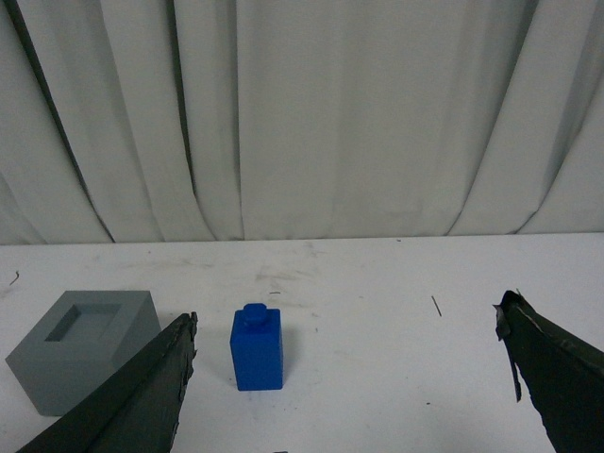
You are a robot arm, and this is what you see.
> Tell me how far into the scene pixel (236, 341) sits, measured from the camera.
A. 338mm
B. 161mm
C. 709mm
A
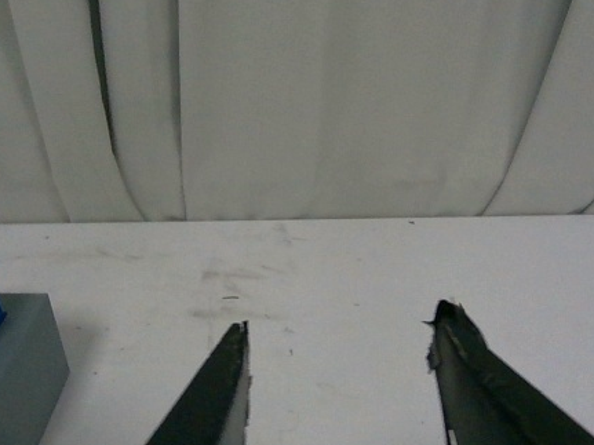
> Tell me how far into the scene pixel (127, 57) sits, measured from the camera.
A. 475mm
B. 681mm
A
